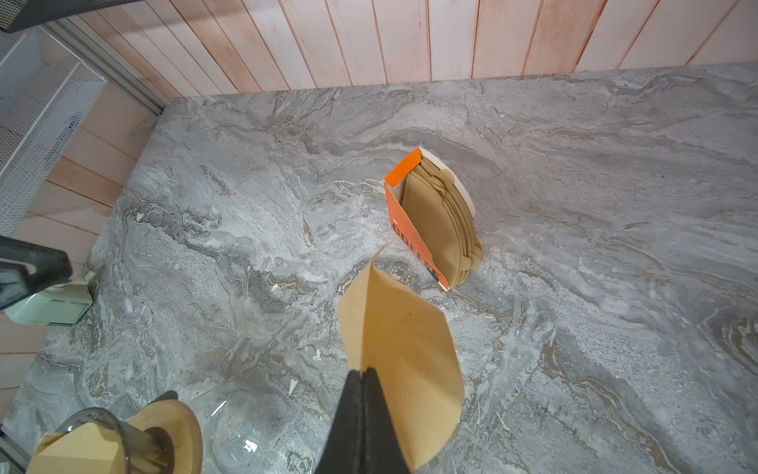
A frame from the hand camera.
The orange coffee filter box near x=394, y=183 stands 11.9cm high.
